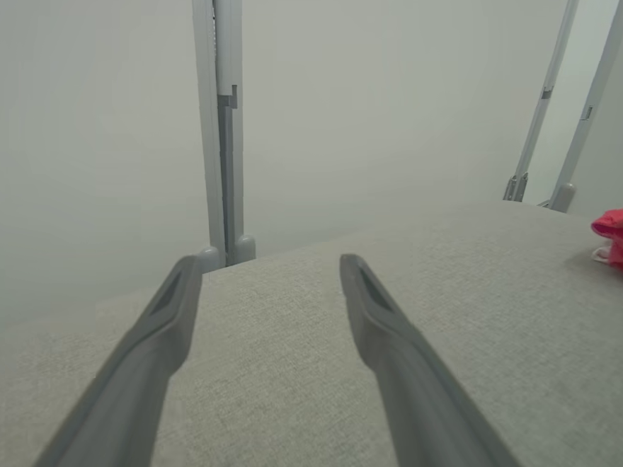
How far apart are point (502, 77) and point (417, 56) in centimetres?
31.9

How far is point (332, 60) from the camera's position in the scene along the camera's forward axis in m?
0.620

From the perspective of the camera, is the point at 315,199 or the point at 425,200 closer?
the point at 315,199

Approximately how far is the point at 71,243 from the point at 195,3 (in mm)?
377

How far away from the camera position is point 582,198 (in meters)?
0.986

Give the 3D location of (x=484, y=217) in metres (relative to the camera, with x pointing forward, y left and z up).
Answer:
(0.475, -0.227, 0.021)

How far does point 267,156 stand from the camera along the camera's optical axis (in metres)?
0.614

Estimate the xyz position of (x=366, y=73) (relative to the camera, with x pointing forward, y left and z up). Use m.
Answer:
(0.674, -0.104, 0.305)

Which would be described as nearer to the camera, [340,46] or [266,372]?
[266,372]

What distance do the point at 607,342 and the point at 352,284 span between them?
26.6 cm

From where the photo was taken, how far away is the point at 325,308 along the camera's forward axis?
0.259m

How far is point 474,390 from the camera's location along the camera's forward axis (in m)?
0.201

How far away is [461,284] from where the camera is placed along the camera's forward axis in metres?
0.315

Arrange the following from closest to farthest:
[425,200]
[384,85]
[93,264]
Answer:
1. [93,264]
2. [384,85]
3. [425,200]

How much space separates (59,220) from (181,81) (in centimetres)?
25.9

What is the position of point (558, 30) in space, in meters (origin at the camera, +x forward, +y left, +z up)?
(0.976, -0.668, 0.551)

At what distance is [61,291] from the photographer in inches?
18.33

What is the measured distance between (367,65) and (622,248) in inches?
20.24

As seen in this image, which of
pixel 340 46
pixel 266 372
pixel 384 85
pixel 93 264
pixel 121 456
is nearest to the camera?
pixel 121 456

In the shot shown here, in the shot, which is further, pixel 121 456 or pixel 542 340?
pixel 542 340

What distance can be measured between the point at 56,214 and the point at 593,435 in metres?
0.567

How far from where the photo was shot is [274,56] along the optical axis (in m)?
0.554

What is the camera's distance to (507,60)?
896mm
